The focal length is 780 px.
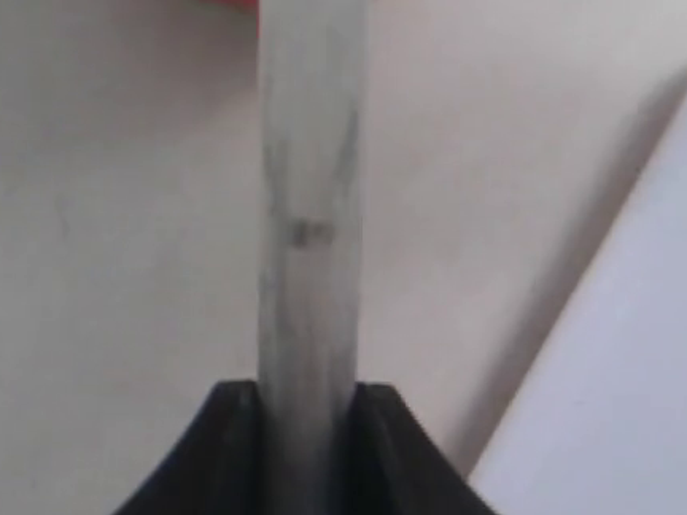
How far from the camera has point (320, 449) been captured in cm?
10.5

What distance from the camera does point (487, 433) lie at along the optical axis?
0.26 m

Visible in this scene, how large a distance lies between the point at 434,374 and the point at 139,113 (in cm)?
13.2

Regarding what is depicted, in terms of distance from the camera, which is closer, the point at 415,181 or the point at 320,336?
the point at 320,336

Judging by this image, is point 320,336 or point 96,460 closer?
point 320,336

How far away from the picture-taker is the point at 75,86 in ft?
0.86

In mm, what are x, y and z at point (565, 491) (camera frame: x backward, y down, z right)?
(-255, 74, 70)

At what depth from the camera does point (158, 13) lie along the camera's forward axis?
0.27 metres

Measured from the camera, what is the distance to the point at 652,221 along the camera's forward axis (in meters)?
0.26

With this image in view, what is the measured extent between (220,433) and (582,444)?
18.7cm

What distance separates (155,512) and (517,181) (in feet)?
0.67

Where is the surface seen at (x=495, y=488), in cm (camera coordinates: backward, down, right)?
(-25.5, 7.3, 4.8)

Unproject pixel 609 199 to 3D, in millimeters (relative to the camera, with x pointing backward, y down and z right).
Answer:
(-263, -19, 87)

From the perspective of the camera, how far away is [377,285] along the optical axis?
0.26 meters

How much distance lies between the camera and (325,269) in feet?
0.34

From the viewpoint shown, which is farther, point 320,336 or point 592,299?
point 592,299

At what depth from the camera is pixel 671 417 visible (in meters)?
0.26

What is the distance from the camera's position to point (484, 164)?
26.3 cm

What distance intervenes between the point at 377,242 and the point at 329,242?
15.9cm

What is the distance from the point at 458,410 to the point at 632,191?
0.298ft

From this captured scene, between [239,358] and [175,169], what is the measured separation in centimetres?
6.7
